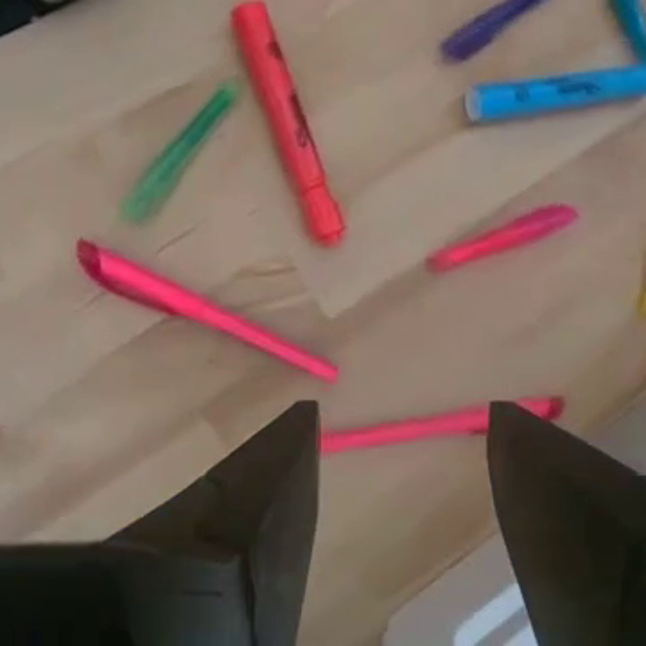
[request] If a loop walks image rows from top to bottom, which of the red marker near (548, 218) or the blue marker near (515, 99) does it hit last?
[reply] the red marker
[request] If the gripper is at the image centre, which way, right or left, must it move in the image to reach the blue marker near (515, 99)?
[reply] right
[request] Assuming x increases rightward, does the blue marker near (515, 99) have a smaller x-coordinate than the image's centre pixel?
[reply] no
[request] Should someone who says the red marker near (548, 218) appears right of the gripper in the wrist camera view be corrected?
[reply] no
